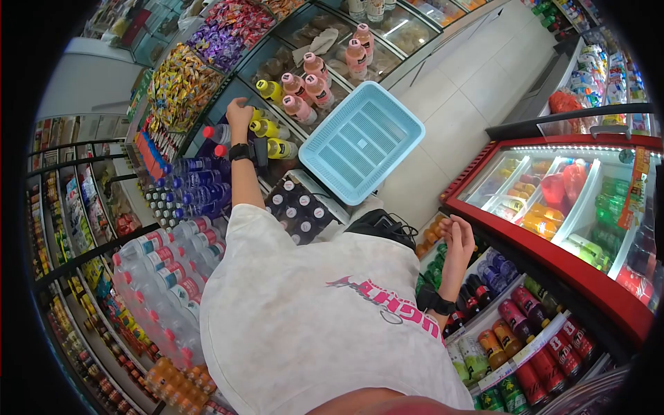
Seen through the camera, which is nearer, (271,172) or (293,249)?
(293,249)

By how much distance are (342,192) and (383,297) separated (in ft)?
1.426

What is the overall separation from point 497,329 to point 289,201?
0.879 metres

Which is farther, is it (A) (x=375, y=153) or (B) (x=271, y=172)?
(B) (x=271, y=172)

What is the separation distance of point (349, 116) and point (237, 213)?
49.8 centimetres

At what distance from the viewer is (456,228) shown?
425 mm

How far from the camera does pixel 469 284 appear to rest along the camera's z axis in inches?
30.57

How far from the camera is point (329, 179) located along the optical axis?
67.1 cm

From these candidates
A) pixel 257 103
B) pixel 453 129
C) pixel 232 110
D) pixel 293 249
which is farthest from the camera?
pixel 453 129

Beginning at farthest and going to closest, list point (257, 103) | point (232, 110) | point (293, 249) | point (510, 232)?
point (257, 103) > point (510, 232) > point (232, 110) > point (293, 249)

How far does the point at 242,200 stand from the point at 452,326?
0.866 m

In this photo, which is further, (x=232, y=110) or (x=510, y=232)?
(x=510, y=232)

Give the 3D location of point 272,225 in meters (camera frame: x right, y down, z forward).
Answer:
(-0.123, 0.021, 0.337)

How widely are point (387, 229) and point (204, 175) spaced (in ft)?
2.041

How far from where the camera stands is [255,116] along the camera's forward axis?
546 mm

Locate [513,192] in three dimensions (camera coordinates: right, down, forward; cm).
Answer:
(91.1, -10.9, 89.6)

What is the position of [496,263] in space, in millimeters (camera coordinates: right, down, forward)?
(611, 206, 692)

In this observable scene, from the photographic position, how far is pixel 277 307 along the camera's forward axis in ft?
0.660

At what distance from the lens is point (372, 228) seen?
0.542 meters

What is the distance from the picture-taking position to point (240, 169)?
1.353ft

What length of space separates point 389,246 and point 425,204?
1.099m

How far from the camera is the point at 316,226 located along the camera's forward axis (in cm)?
71.6

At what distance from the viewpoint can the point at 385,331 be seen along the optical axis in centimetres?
22.7
